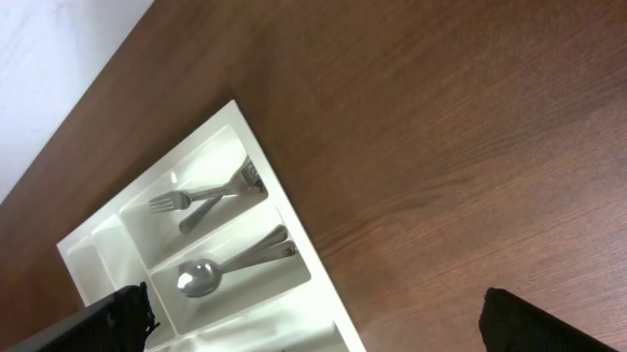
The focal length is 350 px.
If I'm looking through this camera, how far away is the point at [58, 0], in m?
0.412 m.
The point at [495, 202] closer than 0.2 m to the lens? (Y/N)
N.
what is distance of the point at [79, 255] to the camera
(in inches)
22.5 in.
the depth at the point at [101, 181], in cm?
58.2 cm.
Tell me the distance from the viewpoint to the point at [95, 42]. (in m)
0.496 m.
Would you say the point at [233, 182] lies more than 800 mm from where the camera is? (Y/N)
N.
